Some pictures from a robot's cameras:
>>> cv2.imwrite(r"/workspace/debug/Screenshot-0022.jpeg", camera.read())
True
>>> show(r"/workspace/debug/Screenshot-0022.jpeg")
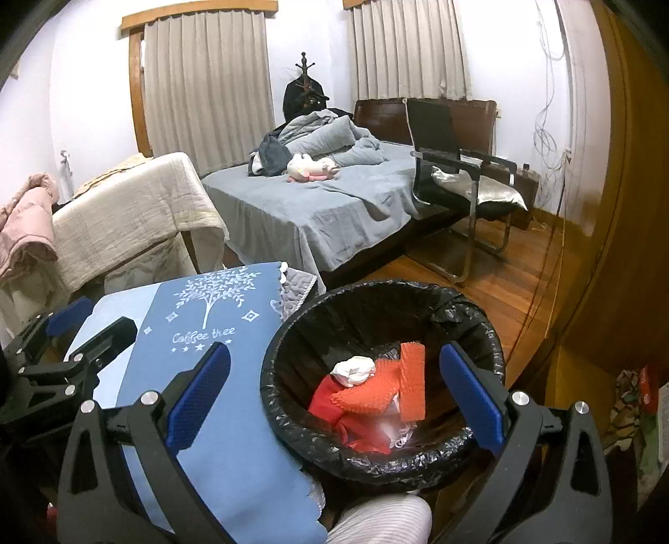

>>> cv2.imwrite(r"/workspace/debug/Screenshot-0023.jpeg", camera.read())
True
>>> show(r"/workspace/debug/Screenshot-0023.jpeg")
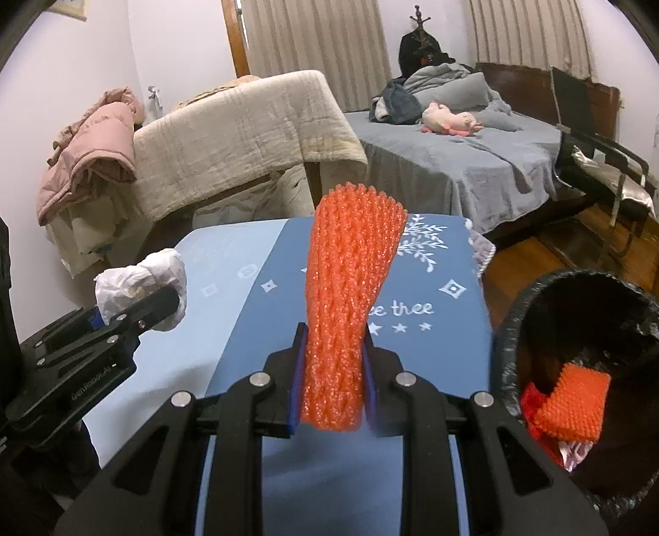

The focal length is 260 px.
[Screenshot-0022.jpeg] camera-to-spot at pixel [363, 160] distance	5.3 feet.
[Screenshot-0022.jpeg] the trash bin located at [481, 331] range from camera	1.1 feet.
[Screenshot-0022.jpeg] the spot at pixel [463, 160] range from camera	4.8 feet.
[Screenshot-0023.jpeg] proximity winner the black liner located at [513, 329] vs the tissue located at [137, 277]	The tissue.
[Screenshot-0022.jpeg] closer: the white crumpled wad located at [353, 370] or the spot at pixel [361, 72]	The white crumpled wad located at [353, 370].
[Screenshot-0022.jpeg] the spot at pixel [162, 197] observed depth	2.3 feet.
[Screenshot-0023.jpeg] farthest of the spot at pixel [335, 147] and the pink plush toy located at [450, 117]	The pink plush toy located at [450, 117].
